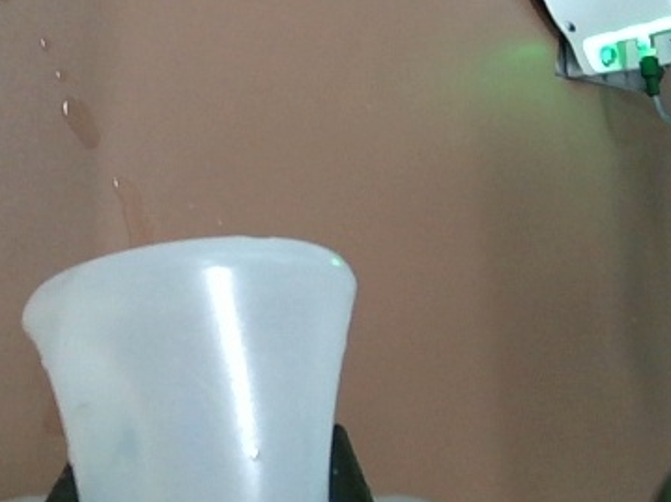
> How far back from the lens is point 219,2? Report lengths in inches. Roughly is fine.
15 in
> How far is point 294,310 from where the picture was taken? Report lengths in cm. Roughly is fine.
13 cm
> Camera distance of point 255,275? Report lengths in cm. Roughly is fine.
12 cm
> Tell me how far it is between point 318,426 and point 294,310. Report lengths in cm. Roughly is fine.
2 cm
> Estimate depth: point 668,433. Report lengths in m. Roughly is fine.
0.68 m
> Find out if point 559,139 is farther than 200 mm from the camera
Yes
